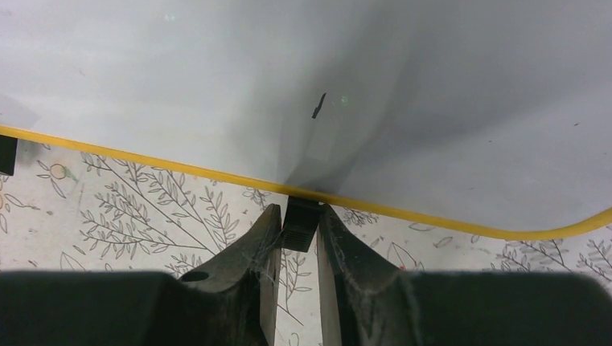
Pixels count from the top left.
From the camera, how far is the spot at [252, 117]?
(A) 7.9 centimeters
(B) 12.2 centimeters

B

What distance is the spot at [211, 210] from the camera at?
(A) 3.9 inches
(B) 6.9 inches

B

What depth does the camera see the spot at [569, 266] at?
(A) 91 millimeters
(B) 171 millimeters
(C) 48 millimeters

B

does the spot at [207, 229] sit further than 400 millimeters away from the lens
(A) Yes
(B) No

B

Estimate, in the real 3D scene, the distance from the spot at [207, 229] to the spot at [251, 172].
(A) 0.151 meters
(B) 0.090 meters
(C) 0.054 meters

C

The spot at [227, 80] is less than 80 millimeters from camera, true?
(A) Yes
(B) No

B

